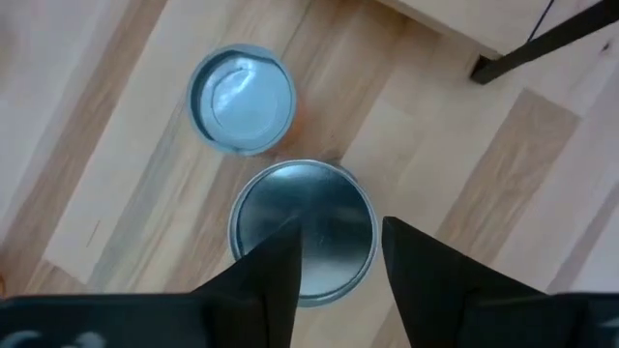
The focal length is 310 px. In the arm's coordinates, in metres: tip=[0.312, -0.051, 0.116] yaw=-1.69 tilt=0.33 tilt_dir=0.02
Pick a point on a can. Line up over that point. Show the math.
Can: at (304, 188)
Spot straight below the gripper: (336, 208)
Offset right in the image ≈ -0.018 m
Offset up in the image ≈ 0.011 m
Image right, in the arm's axes = (cos(yaw), sin(yaw)) = (cos(-1.69), sin(-1.69)) = (-0.119, -0.993)
Image up, in the arm's axes = (-sin(yaw), cos(yaw)) = (0.993, -0.119)
Move = offset right × image right + offset up × image up = -0.018 × (-0.119, -0.993) + 0.011 × (0.993, -0.119) = (0.013, 0.017) m
Target = tip + move = (0.312, -0.051) + (0.013, 0.017) = (0.325, -0.034) m
Distance to move = √(0.013² + 0.017²) = 0.021 m
Already lined up (within 0.02 m)? 0.021 ≥ 0.02, so no
